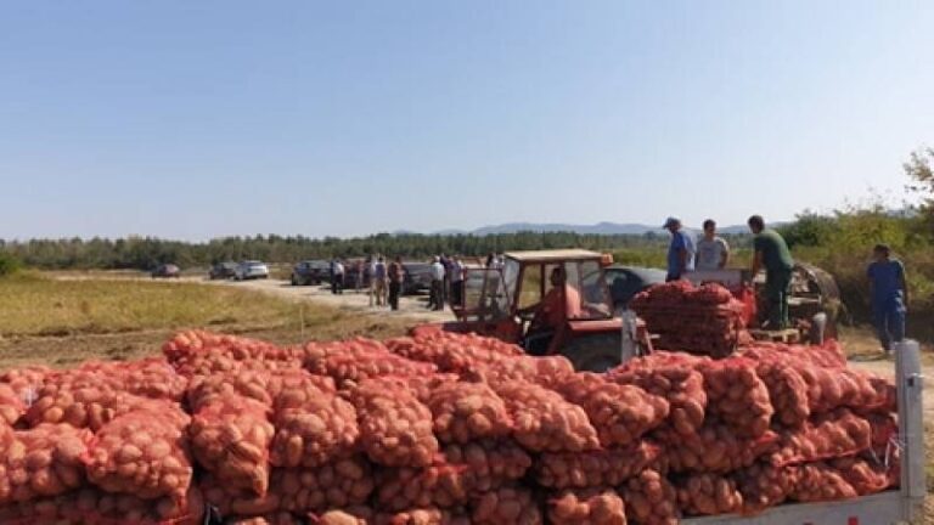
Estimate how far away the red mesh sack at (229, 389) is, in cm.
331.6
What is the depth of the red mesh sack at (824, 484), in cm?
328.5
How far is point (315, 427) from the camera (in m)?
2.822
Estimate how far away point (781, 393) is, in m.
3.322
